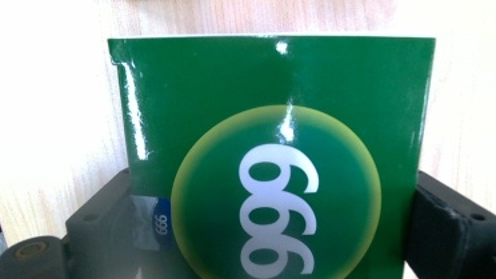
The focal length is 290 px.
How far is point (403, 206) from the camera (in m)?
0.077
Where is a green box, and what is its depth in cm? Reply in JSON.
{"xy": [274, 120], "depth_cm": 7.1}
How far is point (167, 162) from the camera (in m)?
0.075
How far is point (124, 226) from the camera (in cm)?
7.5
